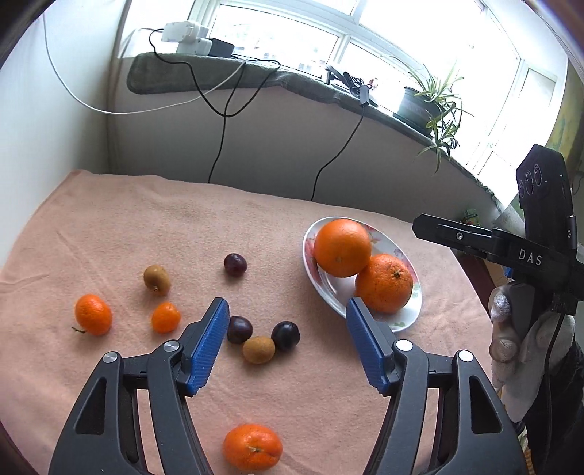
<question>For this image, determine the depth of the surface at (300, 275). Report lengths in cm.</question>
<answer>Its depth is about 26.3 cm.</answer>
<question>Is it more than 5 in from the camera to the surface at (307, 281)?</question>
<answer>Yes</answer>
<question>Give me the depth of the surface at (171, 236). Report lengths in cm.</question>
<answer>Estimated at 23.9 cm.</answer>
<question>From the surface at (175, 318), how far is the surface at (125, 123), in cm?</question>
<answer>42.8 cm</answer>
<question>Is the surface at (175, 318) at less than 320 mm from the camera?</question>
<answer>Yes</answer>
